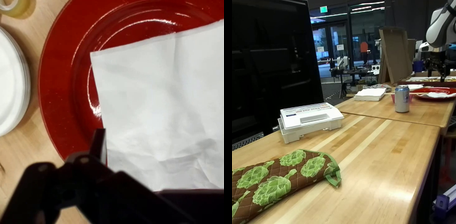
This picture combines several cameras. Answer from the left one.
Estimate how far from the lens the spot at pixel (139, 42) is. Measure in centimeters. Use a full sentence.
The camera sees the spot at pixel (139, 42) at a depth of 24.3 cm.
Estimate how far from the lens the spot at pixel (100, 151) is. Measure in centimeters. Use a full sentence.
The camera sees the spot at pixel (100, 151) at a depth of 12.5 cm.
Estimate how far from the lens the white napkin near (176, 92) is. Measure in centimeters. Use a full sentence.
The camera sees the white napkin near (176, 92) at a depth of 24.1 cm.
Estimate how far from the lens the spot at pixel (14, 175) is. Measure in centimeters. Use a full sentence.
The camera sees the spot at pixel (14, 175) at a depth of 33.3 cm.
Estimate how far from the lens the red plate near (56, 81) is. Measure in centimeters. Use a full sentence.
The camera sees the red plate near (56, 81) at a depth of 26.8 cm.
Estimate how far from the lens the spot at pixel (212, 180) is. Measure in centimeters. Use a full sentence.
The camera sees the spot at pixel (212, 180) at a depth of 23.0 cm.
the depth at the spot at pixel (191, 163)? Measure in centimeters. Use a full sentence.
In camera coordinates, the spot at pixel (191, 163) has a depth of 24.2 cm.
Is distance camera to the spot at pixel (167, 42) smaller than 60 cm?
yep
